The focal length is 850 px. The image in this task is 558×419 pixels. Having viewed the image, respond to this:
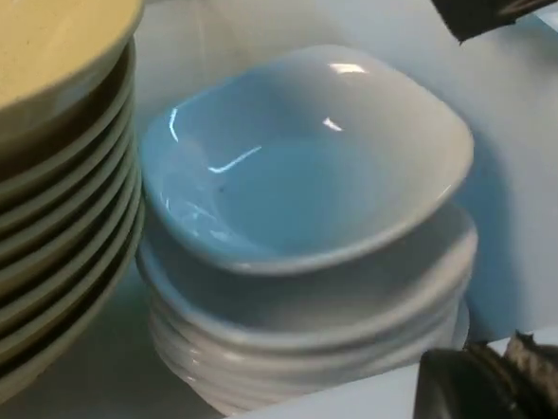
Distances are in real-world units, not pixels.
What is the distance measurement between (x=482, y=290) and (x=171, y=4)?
36.7 centimetres

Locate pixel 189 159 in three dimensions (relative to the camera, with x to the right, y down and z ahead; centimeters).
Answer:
(-3.9, -2.2, 37.0)

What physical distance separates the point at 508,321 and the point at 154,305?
5.89 inches

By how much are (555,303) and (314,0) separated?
8.74 inches

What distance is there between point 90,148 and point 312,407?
0.131 m

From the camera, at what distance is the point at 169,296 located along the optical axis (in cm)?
31.8

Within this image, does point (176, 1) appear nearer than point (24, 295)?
No

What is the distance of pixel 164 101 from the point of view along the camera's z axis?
0.554 metres

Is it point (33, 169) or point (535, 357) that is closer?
point (535, 357)

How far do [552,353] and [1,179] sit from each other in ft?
0.580

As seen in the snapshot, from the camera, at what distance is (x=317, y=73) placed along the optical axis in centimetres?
39.4

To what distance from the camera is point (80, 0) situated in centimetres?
34.3

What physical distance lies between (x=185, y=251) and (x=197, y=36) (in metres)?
0.310

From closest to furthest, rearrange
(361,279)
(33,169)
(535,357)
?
(535,357), (33,169), (361,279)

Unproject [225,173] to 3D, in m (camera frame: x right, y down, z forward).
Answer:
(-0.023, -0.016, 0.371)

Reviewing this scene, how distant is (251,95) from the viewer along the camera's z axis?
395mm

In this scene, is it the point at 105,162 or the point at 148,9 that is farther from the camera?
the point at 148,9

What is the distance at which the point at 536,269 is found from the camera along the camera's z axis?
35.1cm

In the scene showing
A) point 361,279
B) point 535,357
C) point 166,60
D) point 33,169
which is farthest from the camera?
point 166,60

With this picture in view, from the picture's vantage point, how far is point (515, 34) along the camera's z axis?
34.1 centimetres

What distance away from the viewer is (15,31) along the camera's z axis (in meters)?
0.365

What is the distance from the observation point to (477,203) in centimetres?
37.8

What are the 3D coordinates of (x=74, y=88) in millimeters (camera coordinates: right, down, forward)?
(-61, -36, 250)
